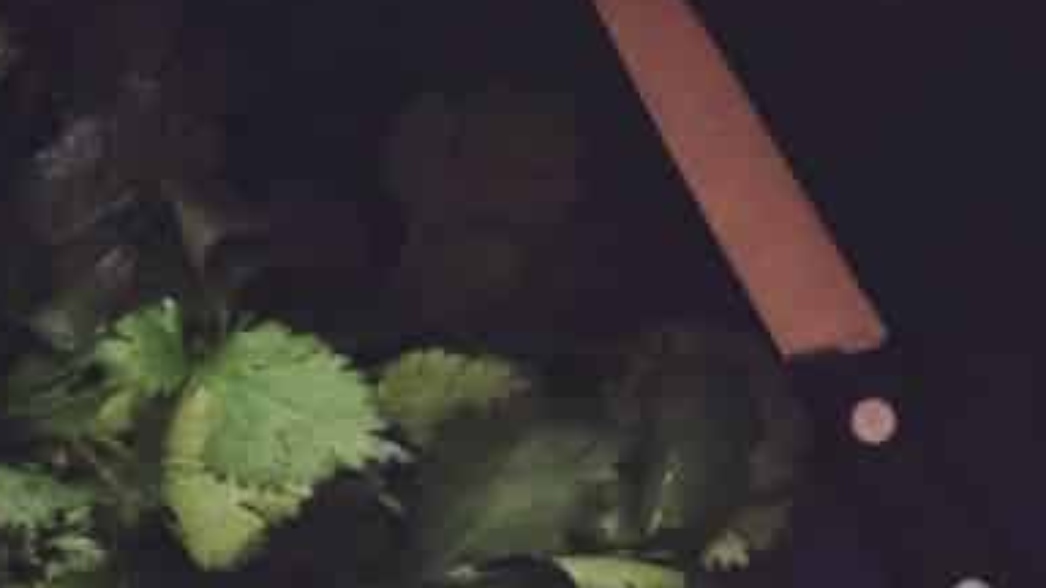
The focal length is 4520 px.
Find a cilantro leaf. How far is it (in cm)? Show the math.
Position in the image: (262, 439)
Edge pixels: (183, 540), (339, 352)
Apparent span = √((339 - 183)² + (540 - 352)²) = 244 px
Physical span ≈ 3.3 cm
Depth = focal length × physical span / apparent span = 4520 × 3.3 / 244 = 61.1 cm
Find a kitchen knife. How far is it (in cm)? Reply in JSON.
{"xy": [886, 445], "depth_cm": 65.4}
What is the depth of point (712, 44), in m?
0.658
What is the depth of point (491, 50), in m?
0.675
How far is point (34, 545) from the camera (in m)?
0.615
